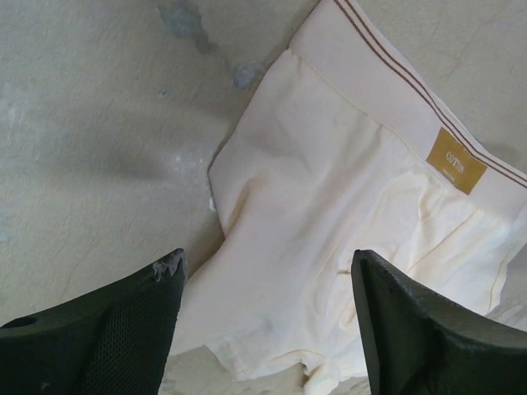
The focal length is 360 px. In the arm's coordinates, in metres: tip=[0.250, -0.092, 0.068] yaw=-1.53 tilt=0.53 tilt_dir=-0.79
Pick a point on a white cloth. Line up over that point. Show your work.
White cloth: pixel (348, 148)
Where the gripper would land: (237, 194)
Offset right in the picture ≈ 0.068 m
Offset up in the picture ≈ 0.018 m
Picture right, in the arm's axes = (cos(yaw), sin(yaw)) = (cos(-1.53), sin(-1.53)) = (0.041, -0.999)
Picture up, in the arm's axes = (-sin(yaw), cos(yaw)) = (0.999, 0.041)
Move = offset right · picture right + offset up · picture up = 0.068 · (0.041, -0.999) + 0.018 · (0.999, 0.041) = (0.021, -0.067) m
Goal = tip + move = (0.250, -0.092) + (0.021, -0.067) = (0.271, -0.159) m
Distance to move = √(0.021² + (-0.067)²) = 0.070 m
Lined up already (within 0.02 m)? 0.070 ≥ 0.02, so no
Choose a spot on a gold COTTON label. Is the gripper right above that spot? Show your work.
Gold COTTON label: pixel (452, 161)
Where the gripper would land: (237, 194)
Offset right in the picture ≈ 0.152 m
Offset up in the picture ≈ -0.003 m
Picture right, in the arm's axes = (cos(yaw), sin(yaw)) = (cos(-1.53), sin(-1.53)) = (0.041, -0.999)
Picture up, in the arm's axes = (-sin(yaw), cos(yaw)) = (0.999, 0.041)
Move = offset right · picture right + offset up · picture up = 0.152 · (0.041, -0.999) + (-0.003) · (0.999, 0.041) = (0.003, -0.152) m
Goal = tip + move = (0.250, -0.092) + (0.003, -0.152) = (0.253, -0.244) m
Distance to move = √(0.003² + (-0.152)²) = 0.152 m
Lined up (within 0.02 m)? 0.152 ≥ 0.02, so no
